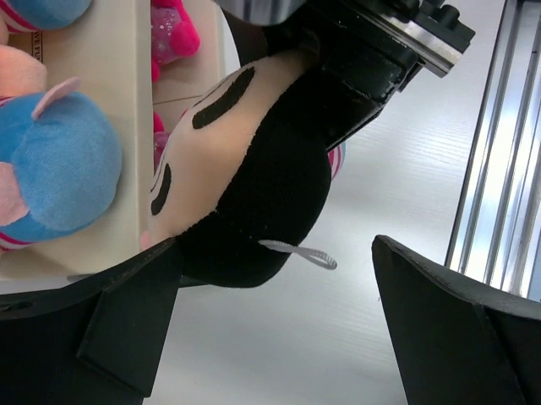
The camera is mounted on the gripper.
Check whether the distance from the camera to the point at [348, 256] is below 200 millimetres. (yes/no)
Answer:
No
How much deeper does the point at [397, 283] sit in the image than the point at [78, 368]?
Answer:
45 millimetres
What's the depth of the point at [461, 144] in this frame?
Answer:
418 millimetres
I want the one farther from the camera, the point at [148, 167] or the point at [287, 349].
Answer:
The point at [287, 349]
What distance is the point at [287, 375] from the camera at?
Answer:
413 millimetres
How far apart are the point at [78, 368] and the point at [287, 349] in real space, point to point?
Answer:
381 millimetres
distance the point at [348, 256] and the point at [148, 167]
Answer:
275 millimetres
